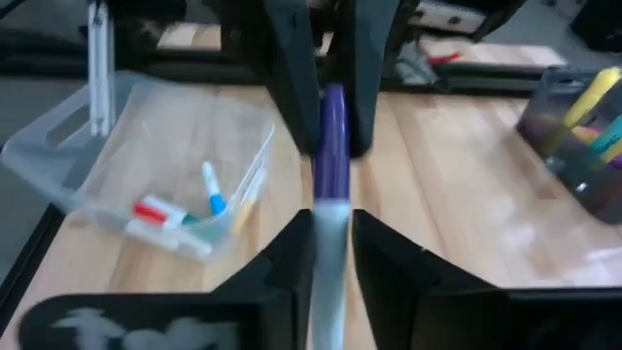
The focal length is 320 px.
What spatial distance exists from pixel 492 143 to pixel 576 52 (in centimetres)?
310.3

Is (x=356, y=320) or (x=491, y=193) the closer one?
(x=356, y=320)

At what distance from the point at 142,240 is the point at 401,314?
11.29 inches

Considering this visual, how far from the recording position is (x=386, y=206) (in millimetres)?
346

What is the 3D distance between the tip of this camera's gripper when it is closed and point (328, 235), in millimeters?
10

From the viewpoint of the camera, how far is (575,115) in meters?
0.38

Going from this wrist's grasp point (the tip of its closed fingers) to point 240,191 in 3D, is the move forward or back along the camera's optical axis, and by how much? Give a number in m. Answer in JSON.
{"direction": "forward", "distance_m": 0.151}

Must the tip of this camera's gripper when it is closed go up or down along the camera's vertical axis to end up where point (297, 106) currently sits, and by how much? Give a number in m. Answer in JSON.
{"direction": "up", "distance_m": 0.040}

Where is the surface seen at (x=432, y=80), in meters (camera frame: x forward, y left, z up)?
(0.487, -0.191, 0.144)

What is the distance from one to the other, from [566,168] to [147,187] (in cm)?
48.9

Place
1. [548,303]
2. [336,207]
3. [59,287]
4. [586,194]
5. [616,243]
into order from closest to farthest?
[548,303] < [336,207] < [59,287] < [616,243] < [586,194]

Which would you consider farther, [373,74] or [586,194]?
[586,194]

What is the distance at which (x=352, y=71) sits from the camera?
10.9 centimetres

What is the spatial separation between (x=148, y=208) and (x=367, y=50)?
0.27m

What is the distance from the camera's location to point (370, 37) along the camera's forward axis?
0.11m

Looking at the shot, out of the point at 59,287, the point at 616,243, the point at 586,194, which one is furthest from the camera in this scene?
the point at 586,194

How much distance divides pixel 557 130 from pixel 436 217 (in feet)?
0.68

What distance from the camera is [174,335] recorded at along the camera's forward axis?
37 mm

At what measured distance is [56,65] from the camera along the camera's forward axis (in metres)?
0.45

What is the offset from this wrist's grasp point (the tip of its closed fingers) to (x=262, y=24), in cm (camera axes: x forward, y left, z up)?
(0.3, 2.7, 7.1)

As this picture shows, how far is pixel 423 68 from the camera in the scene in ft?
1.59

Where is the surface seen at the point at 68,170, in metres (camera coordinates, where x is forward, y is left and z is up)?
(0.325, 0.249, 0.003)

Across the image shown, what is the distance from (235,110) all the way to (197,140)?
0.07m

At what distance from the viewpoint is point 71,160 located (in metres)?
0.33

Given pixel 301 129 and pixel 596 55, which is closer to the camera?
pixel 301 129

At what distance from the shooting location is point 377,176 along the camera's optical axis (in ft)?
1.23

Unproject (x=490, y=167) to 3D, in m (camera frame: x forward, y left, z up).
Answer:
(0.402, -0.231, 0.007)
